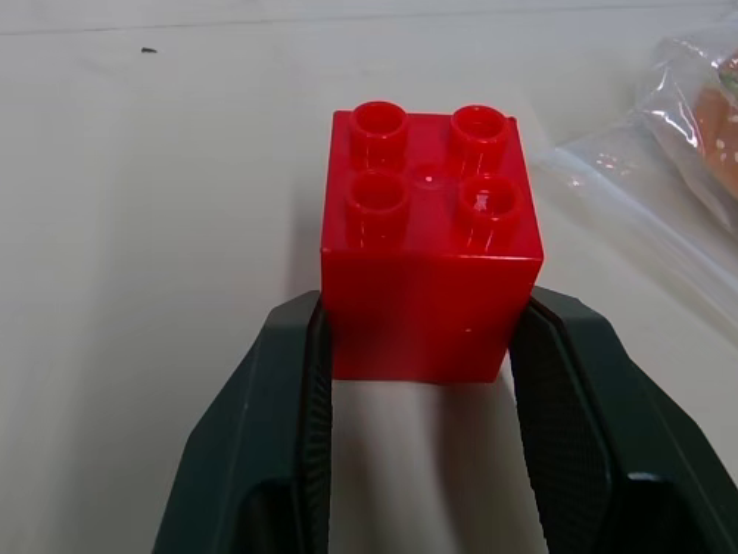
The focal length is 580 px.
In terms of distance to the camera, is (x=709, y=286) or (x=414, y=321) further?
(x=709, y=286)

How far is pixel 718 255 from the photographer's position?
0.429 feet

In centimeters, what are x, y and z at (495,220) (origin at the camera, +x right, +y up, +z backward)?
(1.7, 0.8, -7.7)

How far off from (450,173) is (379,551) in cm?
5.8

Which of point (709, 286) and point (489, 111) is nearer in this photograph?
point (489, 111)

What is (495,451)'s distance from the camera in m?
0.10

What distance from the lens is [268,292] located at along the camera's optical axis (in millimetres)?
118

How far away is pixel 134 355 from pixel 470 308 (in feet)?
0.21

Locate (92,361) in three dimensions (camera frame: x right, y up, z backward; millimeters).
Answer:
(-51, -16, -106)

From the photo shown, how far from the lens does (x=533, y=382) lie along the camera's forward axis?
8.3cm

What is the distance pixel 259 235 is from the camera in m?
0.13

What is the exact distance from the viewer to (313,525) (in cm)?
6.5

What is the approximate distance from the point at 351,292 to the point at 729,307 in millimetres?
90

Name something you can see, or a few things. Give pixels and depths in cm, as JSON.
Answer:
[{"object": "red studded cube", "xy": [433, 248], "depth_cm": 7.8}]

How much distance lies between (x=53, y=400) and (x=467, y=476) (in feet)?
0.24

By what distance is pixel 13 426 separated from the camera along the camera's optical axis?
0.318ft

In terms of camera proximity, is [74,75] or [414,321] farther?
[74,75]

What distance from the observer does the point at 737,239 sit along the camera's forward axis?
134 millimetres
